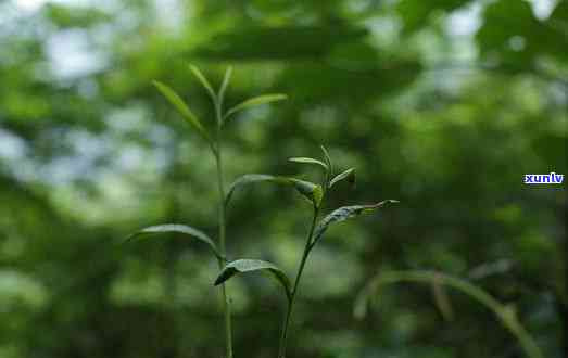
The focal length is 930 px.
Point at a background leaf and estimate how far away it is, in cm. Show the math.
Location: (179, 231)
Endpoints: (129, 235), (216, 245)
Span in the image = sqrt((216 - 129)^2 + (245 - 235)^2) = 88 px
True span: about 3.8 cm
Distance from the camera = focal length * true span / span in the image = 930 * 3.8 / 88 = 40.2 cm
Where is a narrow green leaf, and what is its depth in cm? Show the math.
Location: (293, 182)
Endpoints: (232, 182), (322, 190)
Span in the image = sqrt((322 - 232)^2 + (190 - 182)^2) = 90 px
True span: about 3.5 cm
Distance from the camera = focal length * true span / span in the image = 930 * 3.5 / 90 = 36.2 cm
